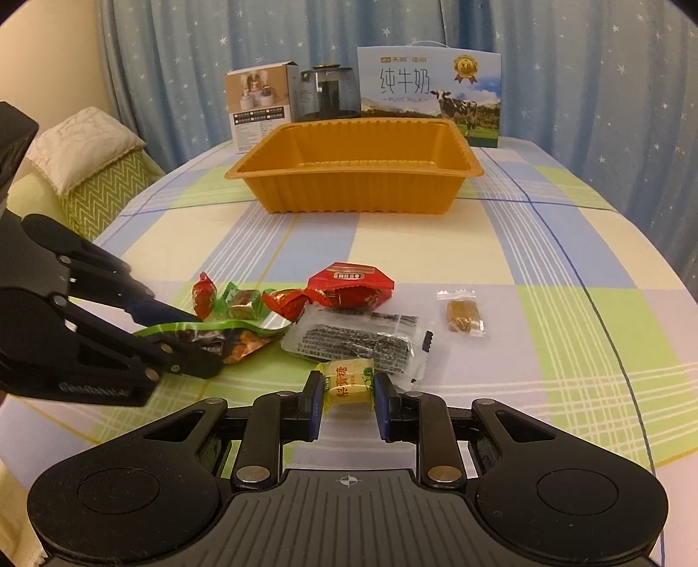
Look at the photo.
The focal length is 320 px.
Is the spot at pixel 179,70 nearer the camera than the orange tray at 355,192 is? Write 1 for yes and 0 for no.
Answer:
0
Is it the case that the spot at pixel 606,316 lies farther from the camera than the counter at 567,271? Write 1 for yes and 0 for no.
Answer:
0
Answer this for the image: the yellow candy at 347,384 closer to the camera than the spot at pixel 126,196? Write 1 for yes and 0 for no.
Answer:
1
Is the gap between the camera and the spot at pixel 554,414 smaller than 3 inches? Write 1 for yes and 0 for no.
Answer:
0
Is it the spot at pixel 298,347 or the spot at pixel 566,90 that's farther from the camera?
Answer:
Looks like the spot at pixel 566,90.
